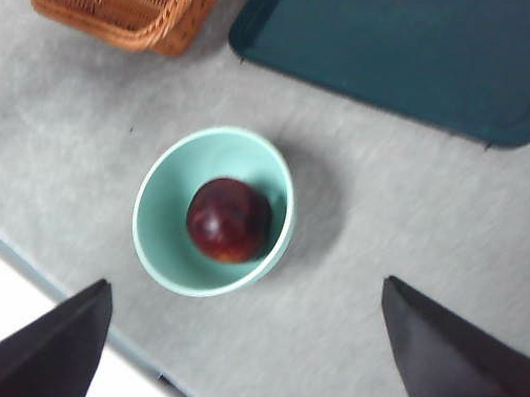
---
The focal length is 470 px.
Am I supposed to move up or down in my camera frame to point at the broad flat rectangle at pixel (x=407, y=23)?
Up
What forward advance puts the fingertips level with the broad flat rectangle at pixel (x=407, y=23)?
Approximately 0.288m
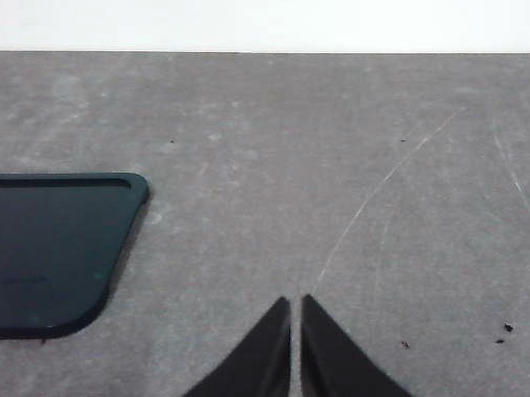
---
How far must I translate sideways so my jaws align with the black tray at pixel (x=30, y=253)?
Left: 0.170m
